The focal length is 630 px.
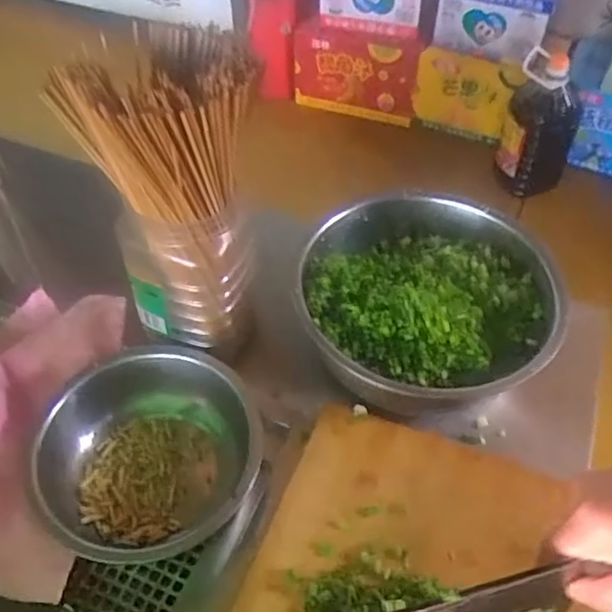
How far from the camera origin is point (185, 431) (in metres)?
0.618

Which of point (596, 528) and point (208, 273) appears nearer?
point (596, 528)

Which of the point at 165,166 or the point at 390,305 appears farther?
the point at 390,305

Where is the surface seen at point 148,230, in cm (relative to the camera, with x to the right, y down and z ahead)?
(-12.2, -5.8, 48.5)

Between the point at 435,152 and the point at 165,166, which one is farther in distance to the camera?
the point at 435,152

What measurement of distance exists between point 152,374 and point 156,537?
139 mm

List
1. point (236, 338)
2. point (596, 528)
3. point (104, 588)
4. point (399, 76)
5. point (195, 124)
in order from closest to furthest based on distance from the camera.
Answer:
point (596, 528) → point (195, 124) → point (104, 588) → point (236, 338) → point (399, 76)

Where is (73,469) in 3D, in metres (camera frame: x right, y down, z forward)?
(-0.200, 0.141, 0.538)

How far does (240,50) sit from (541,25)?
1.353 metres

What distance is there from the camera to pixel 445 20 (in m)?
1.545

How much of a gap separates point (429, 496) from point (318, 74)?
1.587 meters

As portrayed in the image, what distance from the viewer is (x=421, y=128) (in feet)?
6.210

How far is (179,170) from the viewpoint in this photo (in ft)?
1.419

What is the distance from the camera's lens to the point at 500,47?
159.5cm

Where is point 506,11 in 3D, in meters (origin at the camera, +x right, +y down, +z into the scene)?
(0.497, -0.730, 1.548)

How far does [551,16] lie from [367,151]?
0.602m

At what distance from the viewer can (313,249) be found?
1.982 feet

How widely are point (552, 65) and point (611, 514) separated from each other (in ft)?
4.529

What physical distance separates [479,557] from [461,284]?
23.9 cm

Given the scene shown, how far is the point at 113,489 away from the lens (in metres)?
0.542

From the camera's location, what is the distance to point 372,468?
530 millimetres

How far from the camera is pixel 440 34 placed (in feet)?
5.188

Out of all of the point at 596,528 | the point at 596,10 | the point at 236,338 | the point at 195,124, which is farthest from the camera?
the point at 596,10
